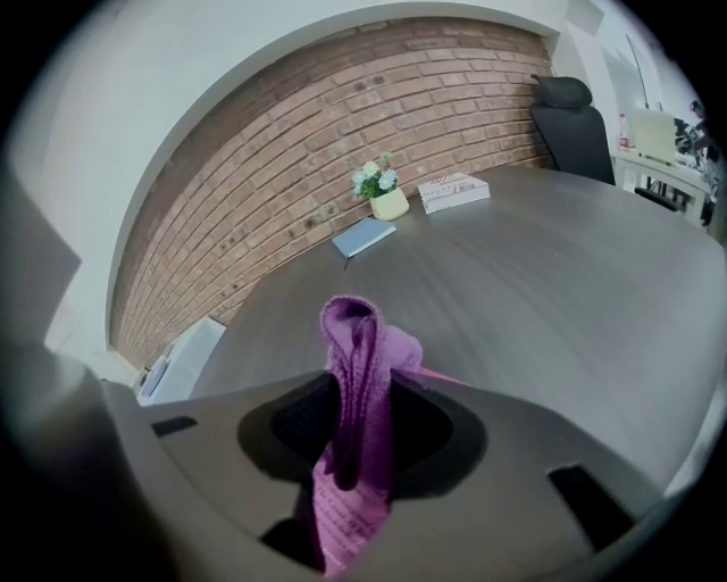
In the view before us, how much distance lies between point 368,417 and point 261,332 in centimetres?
34.1

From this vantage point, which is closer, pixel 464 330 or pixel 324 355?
pixel 464 330

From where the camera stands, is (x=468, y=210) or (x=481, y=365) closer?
(x=481, y=365)

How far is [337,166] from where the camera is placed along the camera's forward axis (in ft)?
1.723

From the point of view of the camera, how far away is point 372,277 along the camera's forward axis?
30.1cm

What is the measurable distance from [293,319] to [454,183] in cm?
55.5

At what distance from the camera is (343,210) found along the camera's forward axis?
24.15 inches

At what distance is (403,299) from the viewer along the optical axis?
22.6 cm

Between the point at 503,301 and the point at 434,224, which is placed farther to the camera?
the point at 434,224

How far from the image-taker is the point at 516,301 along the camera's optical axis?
0.468ft

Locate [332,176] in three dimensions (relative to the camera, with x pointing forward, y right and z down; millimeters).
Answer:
(543, -105, -395)

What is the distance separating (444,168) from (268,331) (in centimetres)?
78.0

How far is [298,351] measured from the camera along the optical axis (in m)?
0.240

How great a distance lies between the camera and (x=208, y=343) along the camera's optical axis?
734mm

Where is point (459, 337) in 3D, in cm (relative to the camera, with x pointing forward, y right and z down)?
(15.0, 9.6, 4.8)

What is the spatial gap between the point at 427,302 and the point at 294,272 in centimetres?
45.4

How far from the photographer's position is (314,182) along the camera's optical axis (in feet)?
1.798
